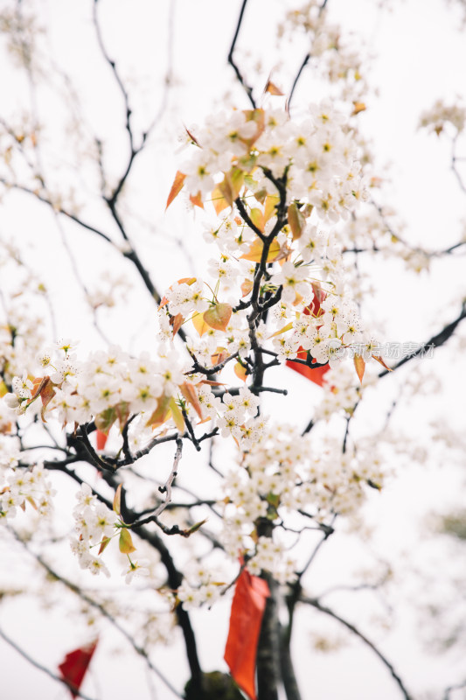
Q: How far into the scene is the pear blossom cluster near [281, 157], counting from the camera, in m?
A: Approx. 0.458 m.
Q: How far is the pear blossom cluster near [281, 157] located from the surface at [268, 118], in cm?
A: Approx. 4.0 cm.
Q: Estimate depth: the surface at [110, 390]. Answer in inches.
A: Approx. 19.2 in.
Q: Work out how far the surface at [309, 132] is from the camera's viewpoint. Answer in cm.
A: Approx. 45.8 cm.
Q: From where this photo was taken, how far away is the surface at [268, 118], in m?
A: Approx. 0.461 m.
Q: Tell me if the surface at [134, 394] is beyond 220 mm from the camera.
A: Yes.
